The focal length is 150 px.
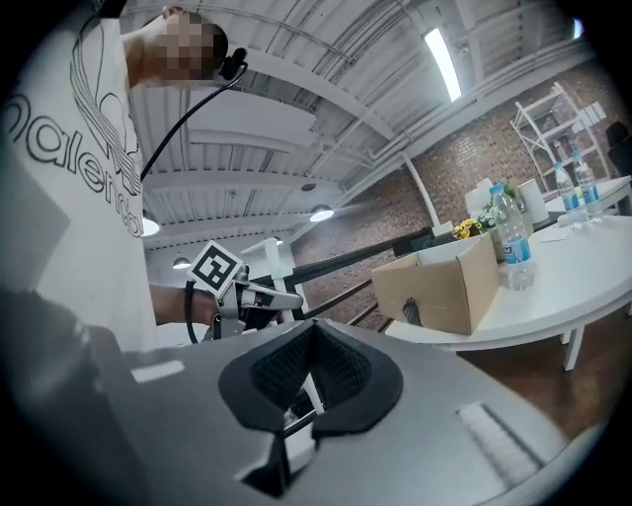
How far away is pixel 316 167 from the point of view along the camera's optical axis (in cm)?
253.4

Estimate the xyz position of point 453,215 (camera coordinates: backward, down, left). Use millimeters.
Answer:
(-2033, -587, -2396)

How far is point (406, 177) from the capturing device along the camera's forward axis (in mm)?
2569

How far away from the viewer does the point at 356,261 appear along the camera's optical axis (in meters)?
0.945

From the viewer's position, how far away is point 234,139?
1.348 metres

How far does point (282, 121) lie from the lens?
1.387 m

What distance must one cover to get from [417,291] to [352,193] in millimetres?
3666

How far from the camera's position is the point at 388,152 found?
243.1 cm

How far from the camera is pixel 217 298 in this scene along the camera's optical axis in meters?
0.185

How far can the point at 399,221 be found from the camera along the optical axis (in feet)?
9.344

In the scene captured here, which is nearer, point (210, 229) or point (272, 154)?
point (272, 154)

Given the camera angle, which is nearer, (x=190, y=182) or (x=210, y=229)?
(x=190, y=182)

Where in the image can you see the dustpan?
(259, 255)

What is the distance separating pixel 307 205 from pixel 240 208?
180.6 cm

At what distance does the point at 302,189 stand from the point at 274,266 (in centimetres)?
265.3

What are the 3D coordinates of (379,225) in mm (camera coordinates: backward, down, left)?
(-3213, -538, -1428)

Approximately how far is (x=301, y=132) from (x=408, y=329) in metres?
2.206
